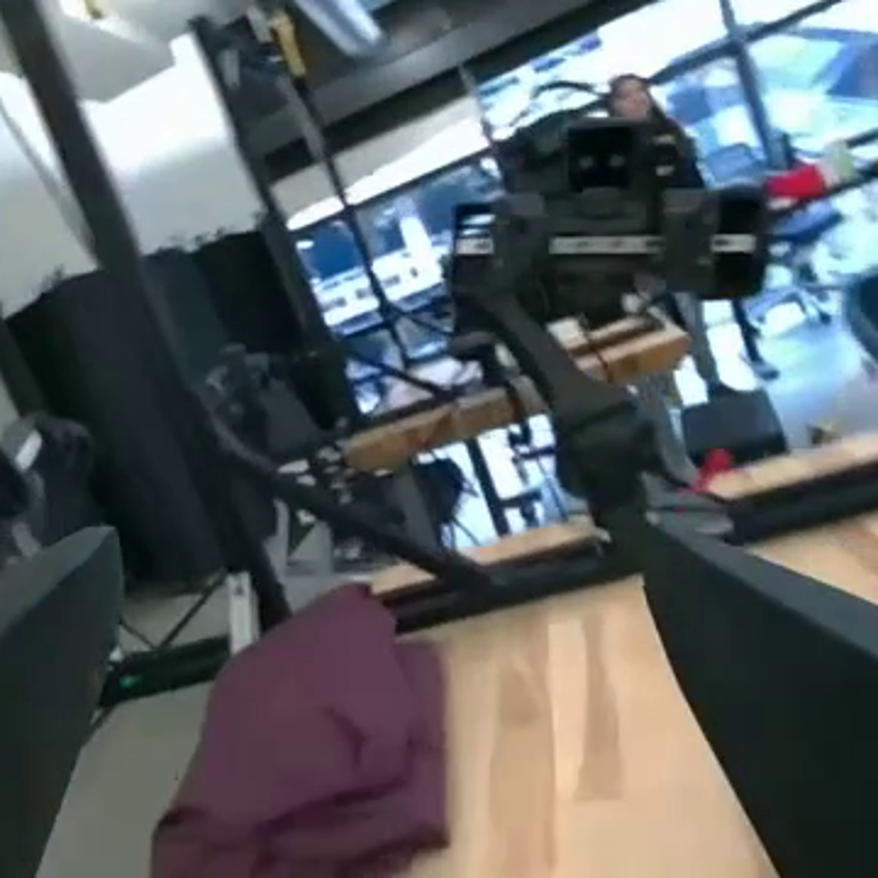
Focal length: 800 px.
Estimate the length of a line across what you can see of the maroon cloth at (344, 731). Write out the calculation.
Physical size ≈ 16.7 cm
Endpoints: (203, 731), (442, 731)
Size in the image = 442 − 203 = 239 px
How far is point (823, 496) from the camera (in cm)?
67.3
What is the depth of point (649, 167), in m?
0.478
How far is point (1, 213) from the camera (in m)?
4.614
